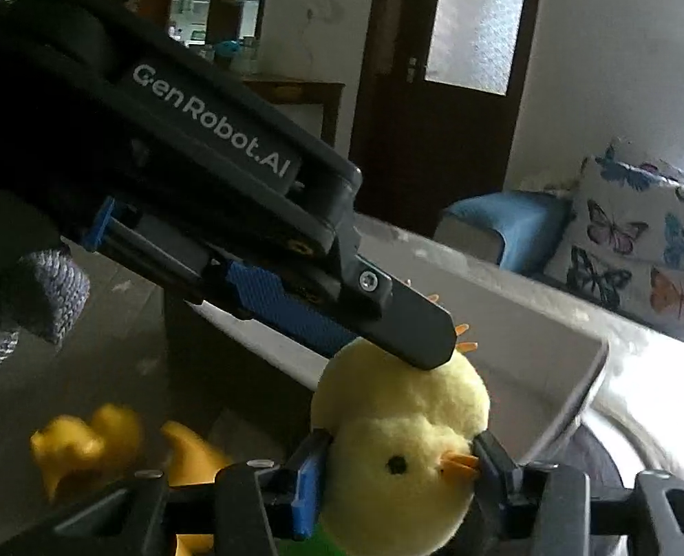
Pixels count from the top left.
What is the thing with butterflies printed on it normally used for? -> It is a cushion, normally used for resting against comfortably.
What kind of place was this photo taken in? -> A room in a home
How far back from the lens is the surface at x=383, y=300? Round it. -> 13 centimeters
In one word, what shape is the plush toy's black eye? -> Round
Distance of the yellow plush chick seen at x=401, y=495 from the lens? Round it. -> 12 centimeters
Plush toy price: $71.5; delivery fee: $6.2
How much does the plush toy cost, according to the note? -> The plush toy costs $71.5.
